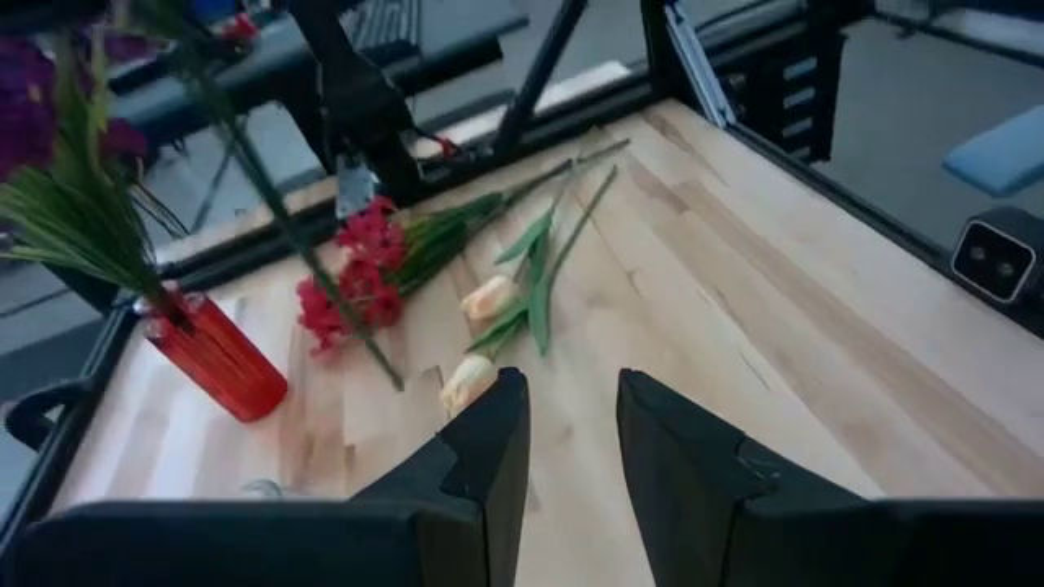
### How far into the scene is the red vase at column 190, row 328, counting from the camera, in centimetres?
40.7 centimetres

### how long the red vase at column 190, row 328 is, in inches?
4.8 inches

